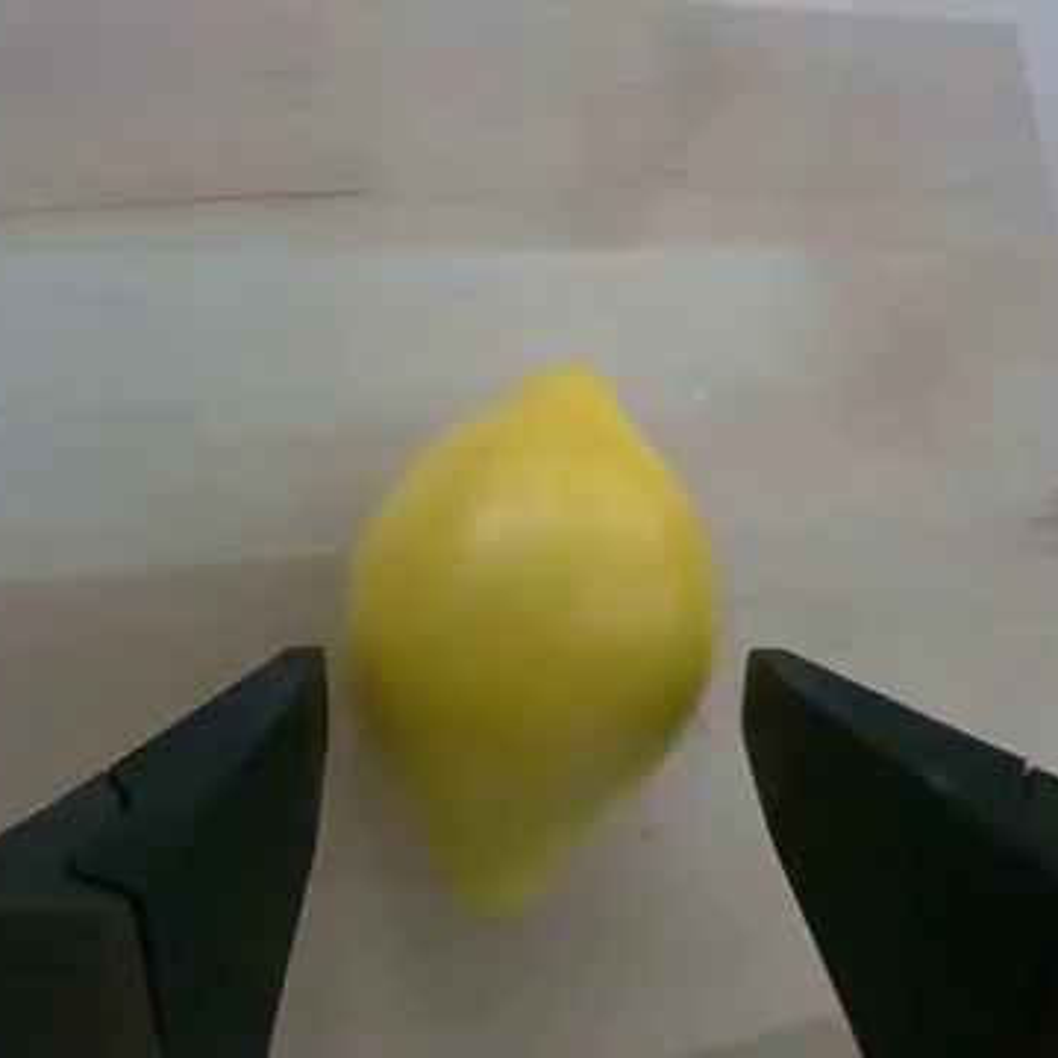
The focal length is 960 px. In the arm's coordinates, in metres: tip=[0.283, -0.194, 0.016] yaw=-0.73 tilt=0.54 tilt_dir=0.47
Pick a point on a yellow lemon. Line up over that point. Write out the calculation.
Yellow lemon: at (530, 674)
Where the gripper would land: (564, 689)
Error right in the image ~ -0.006 m
Error up in the image ~ 0.002 m
Image right, in the arm's axes = (cos(yaw), sin(yaw)) = (cos(-0.73), sin(-0.73)) = (0.745, -0.667)
Image up, in the arm's axes = (-sin(yaw), cos(yaw)) = (0.667, 0.745)
Move = error right * image right + error up * image up = -0.006 * (0.745, -0.667) + 0.002 * (0.667, 0.745) = (-0.003, 0.005) m
Goal = tip + move = (0.283, -0.194) + (-0.003, 0.005) = (0.280, -0.189) m
Distance to move = sqrt((-0.003)**2 + 0.005**2) = 0.006 m
Lined up before the move (within 0.02 m)? 0.006 < 0.02, so yes
